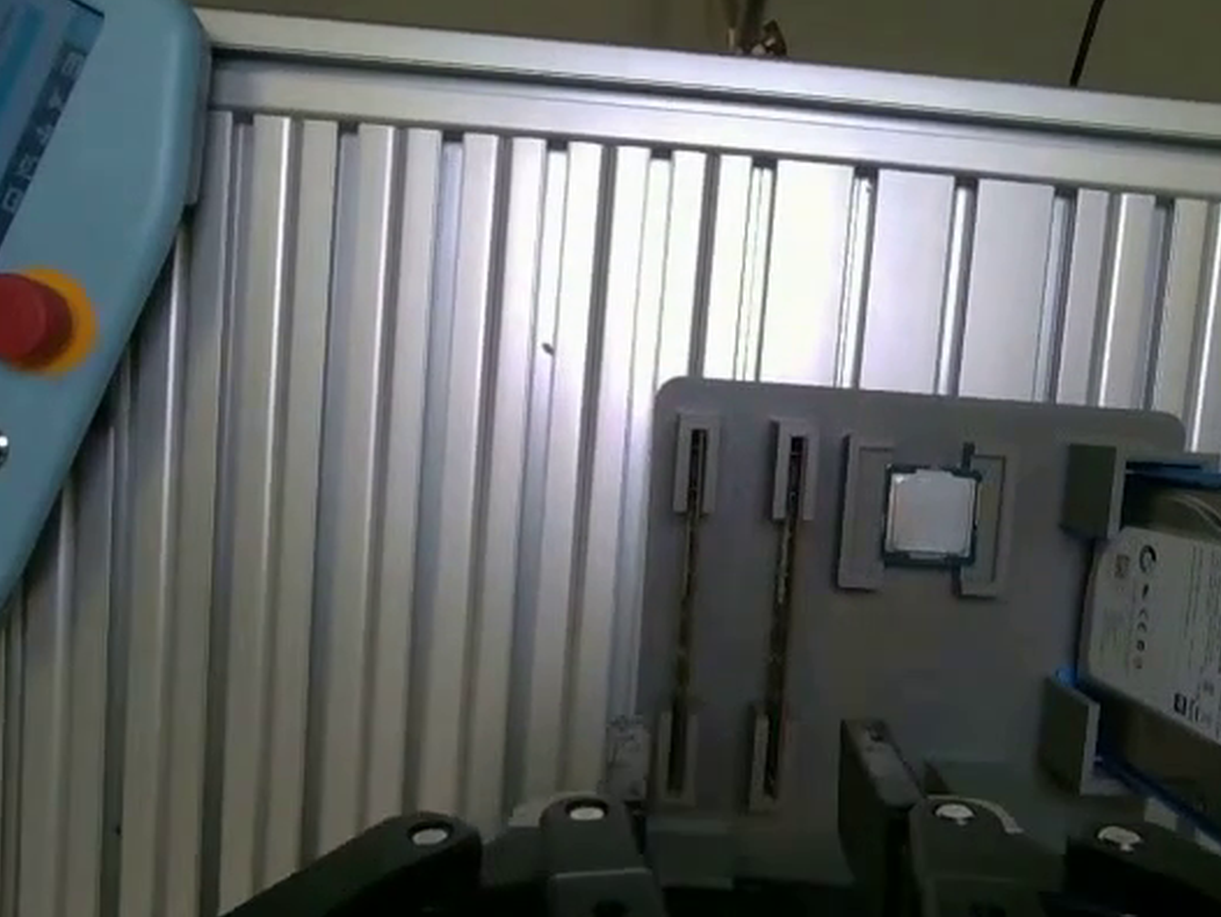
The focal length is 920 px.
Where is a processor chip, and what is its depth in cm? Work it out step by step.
Position in the image: (934, 511)
Edges: (926, 560), (934, 469)
Size in pixels = √((934 − 926)² + (560 − 469)²) = 91 px
True size ≈ 3.4 cm
Distance = focal length × true size / size in pixels = 920 × 3.4 / 91 = 34.4 cm
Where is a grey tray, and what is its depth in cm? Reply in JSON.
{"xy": [957, 695], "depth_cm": 36.0}
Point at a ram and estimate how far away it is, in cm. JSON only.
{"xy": [692, 597], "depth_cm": 35.4}
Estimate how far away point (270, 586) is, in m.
0.360
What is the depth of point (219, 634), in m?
0.363
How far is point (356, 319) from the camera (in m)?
0.351
